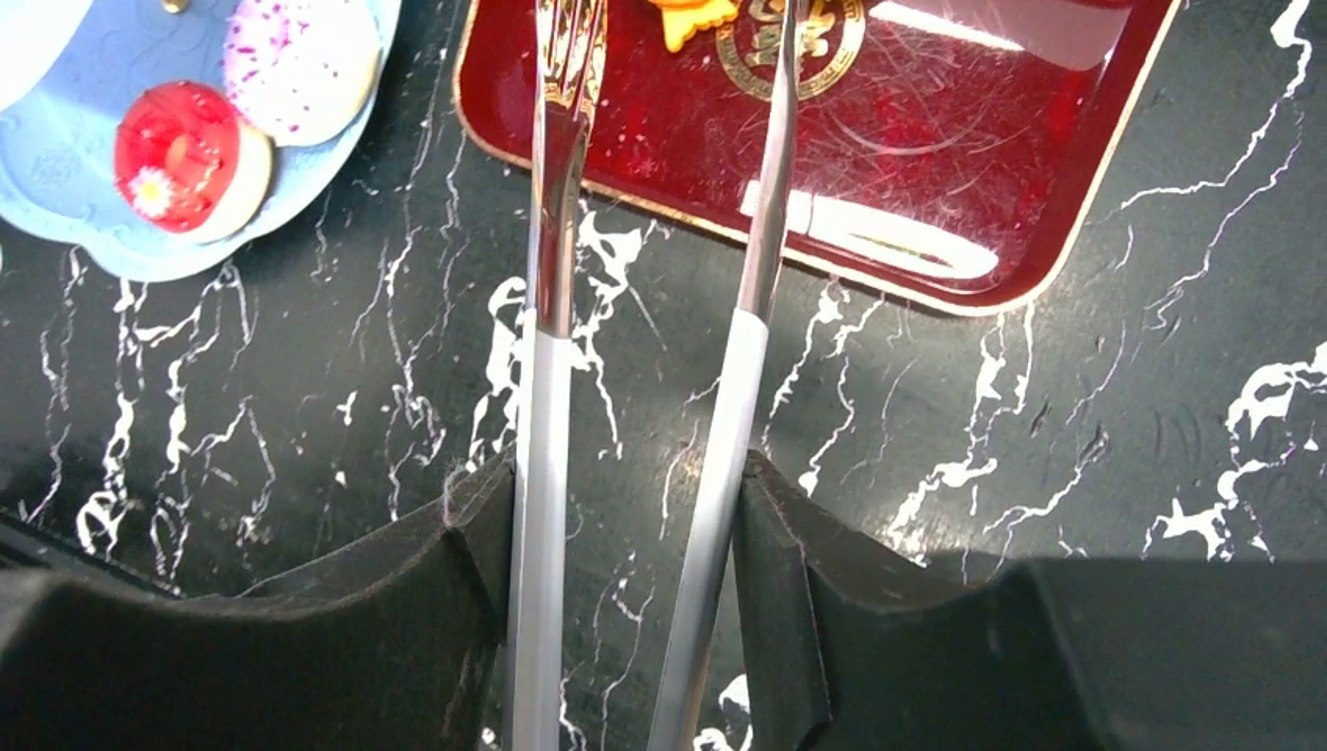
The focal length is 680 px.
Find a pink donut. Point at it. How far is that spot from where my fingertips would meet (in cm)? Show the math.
Where the fingertips would meet: pixel (628, 463), depth ≈ 14.9 cm
Pink donut: pixel (301, 55), depth ≈ 25.7 cm
Forward = object depth − fingertip depth = 25.7 − 14.9 = 10.8 cm
Right of the fingertips ≈ -13.1 cm
Down from the fingertips ≈ -14.3 cm
Total distance = √(forward² + right² + down²) = √(10.8² + (-13.1)² + (-14.3)²) = 22.2 cm
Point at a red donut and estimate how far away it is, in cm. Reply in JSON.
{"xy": [191, 152], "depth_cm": 27.7}
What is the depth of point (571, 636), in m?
0.307
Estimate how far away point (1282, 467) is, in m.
0.240
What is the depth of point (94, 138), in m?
0.331
